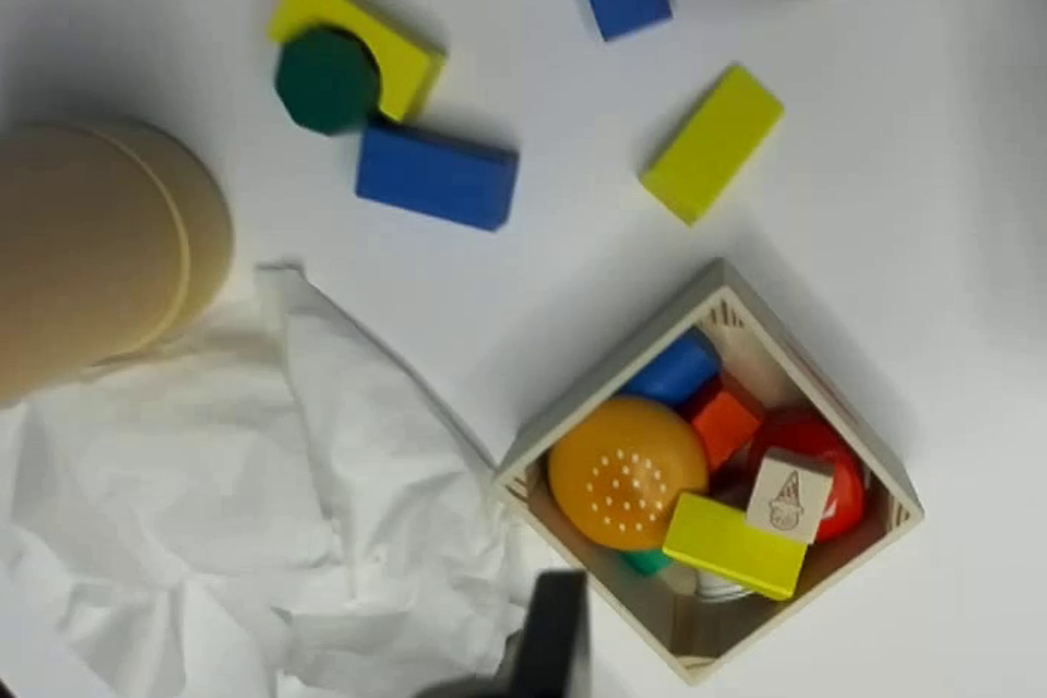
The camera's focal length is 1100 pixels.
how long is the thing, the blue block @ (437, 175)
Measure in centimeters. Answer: approx. 6.3 cm
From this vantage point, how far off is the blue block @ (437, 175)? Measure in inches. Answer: approx. 17.7 in
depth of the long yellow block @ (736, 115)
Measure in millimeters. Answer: approx. 453 mm
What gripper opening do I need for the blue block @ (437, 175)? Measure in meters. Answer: approx. 0.031 m
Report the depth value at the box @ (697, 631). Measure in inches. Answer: approx. 20.3 in
